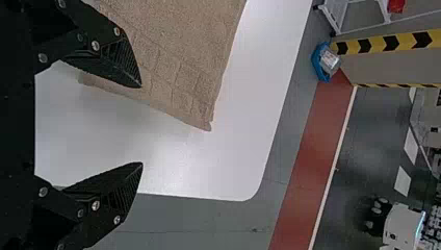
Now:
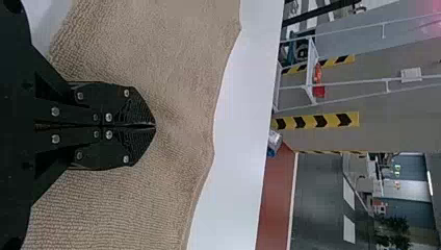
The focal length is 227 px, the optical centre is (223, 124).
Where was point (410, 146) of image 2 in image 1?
out of view
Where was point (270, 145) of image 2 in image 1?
[326, 68]
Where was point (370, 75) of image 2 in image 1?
out of view
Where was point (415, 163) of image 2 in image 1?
out of view
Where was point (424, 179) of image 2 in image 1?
out of view
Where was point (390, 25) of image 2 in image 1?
out of view
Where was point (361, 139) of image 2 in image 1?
out of view
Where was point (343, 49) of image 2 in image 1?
out of view
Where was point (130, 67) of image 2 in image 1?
out of view
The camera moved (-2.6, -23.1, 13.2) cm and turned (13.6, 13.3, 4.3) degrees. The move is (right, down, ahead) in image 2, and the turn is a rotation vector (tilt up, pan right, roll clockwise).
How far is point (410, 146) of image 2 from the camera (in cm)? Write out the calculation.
In image 1: out of view, so can't triangulate
Depth ≈ 204.6 cm
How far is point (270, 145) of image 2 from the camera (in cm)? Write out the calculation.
In image 1: (326, 68)
Lens distortion: small
Corrected for the turn = (326, 68) rotated by (-13.6, -13.3, -4.3) degrees = (263, 120)
Disparity in y = 120 - 145 = -25 px
Pixels from centre = 120 - 124 = -4 px
Depth = (focal length · move down - pixels from centre · move ahead) / disparity = (227 · (-23.1) - (-4) · 13.2) / (-25) = (-5243.7 - (-52.8)) / (-25) = -5190.9 / (-25) = 207.6 cm
